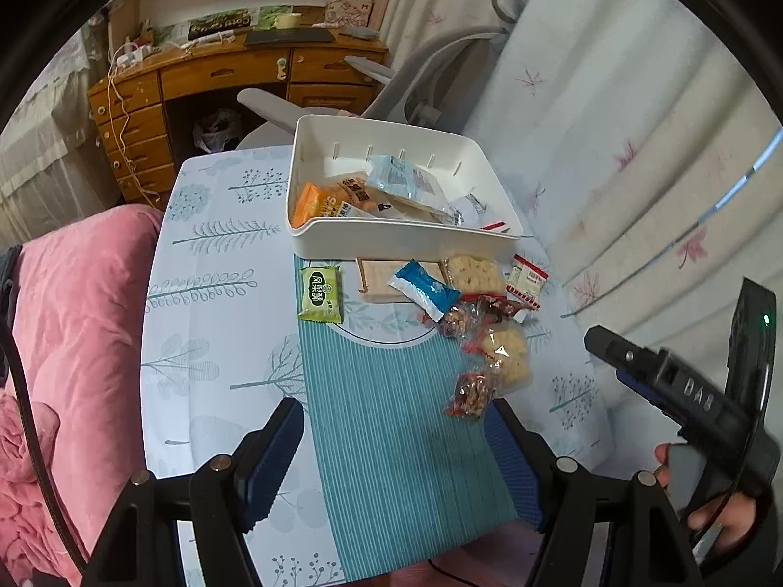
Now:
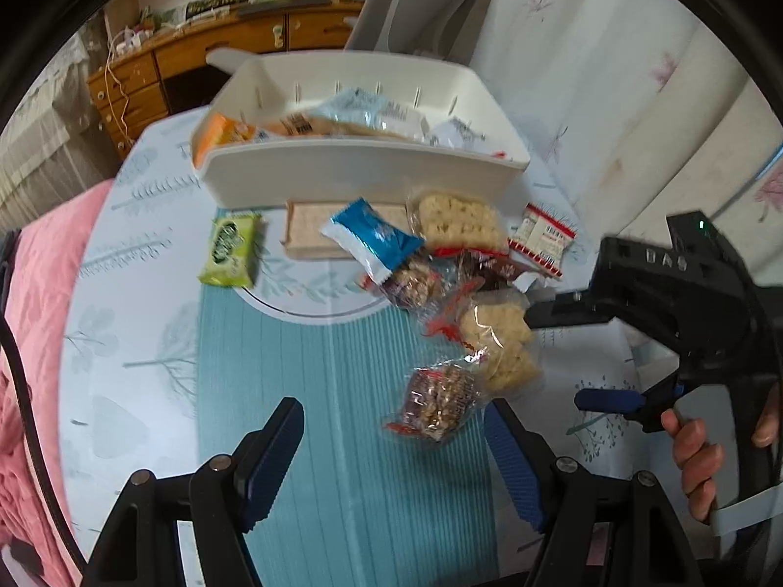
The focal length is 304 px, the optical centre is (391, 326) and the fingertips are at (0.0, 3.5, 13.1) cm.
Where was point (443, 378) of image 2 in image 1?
[479, 377]
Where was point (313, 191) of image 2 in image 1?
[378, 251]
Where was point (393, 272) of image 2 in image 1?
[444, 314]
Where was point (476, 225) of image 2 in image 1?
[486, 277]
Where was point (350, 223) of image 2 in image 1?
[411, 278]
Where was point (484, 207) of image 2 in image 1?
[490, 263]
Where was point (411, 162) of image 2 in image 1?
[447, 236]
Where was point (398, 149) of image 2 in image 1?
[441, 229]
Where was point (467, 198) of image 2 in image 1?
[479, 256]
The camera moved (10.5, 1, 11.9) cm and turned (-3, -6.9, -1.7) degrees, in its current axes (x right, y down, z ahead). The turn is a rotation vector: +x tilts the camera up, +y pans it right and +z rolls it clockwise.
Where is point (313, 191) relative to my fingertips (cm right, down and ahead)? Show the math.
In image 1: (378, 251)
Lens distortion: too large to triangulate
Estimated depth ≈ 25.5 cm
Right of the camera ≈ -7.2 cm
Down from the camera ≈ -12.5 cm
Offset = (right, down, depth) − fingertips = (-7.2, -12.5, 25.5) − (0.0, 3.5, 13.1) = (-7.2, -16.0, 12.4) cm
Would the fingertips close on that exact spot? no
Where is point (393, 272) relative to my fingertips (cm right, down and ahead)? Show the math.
In image 1: (444, 314)
Lens distortion: small
Without the rotation = (444, 314) rotated by (3, 6.9, 1.7) degrees = (484, 300)
Shift in x = 484 − 393 = 91 px
Pixels from centre = 484 − 391 = 93 px
Depth = (focal length × move right − pixels from centre × move ahead) / shift = (304 × 10.5 − 93 × 11.9) / 91 = (3192 − 1106.7) / 91 = 2085.3 / 91 = 22.9 cm
Right of the camera = (x − centre x) × depth / focal length = (393 − 391) × 22.9 / 304 = 0.2 cm
Down from the camera = (y − centre y) × depth / focal length = (272 − 326) × 22.9 / 304 = -4.1 cm
Offset = (right, down, depth) − fingertips = (0.2, -4.1, 22.9) − (0.0, 3.5, 13.1) = (0.2, -7.6, 9.8) cm
Would the fingertips close on that exact spot? no
